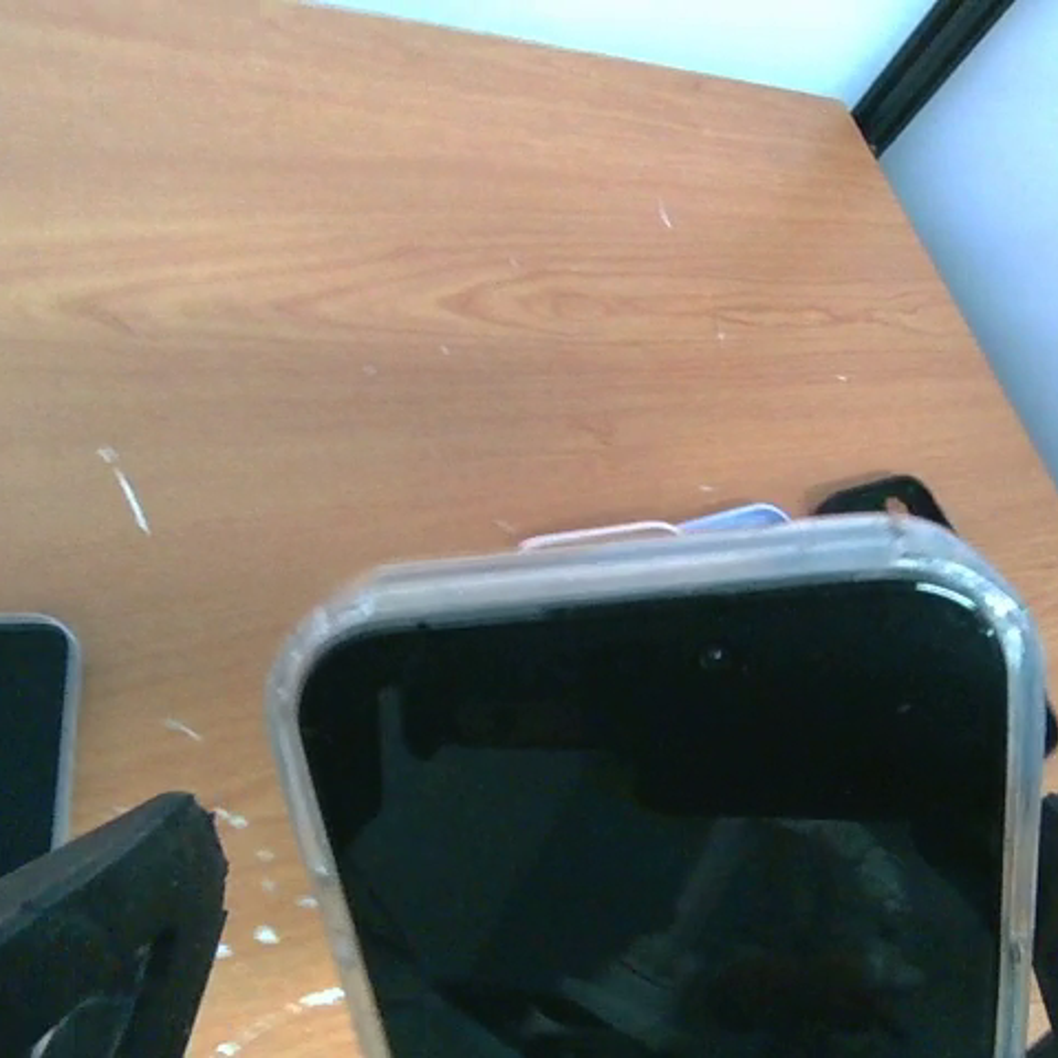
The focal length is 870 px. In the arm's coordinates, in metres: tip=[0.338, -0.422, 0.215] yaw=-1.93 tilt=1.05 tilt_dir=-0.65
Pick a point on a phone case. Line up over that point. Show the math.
Phone case: pixel (858, 545)
Spot straight below the gripper: (619, 846)
Error right in the picture ~ 0.005 m
Error up in the picture ~ 0.020 m
Picture right, in the arm's axes = (cos(yaw), sin(yaw)) = (cos(-1.93), sin(-1.93)) = (-0.352, -0.936)
Picture up, in the arm's axes = (-sin(yaw), cos(yaw)) = (0.936, -0.352)
Move = error right * picture right + error up * picture up = 0.005 * (-0.352, -0.936) + 0.020 * (0.936, -0.352) = (0.017, -0.012) m
New position = tip + move = (0.338, -0.422) + (0.017, -0.012) = (0.355, -0.434) m
Length of the move = sqrt(0.017**2 + (-0.012)**2) = 0.021 m
Lined up before moving (within 0.02 m)? 0.021 >= 0.02, so no
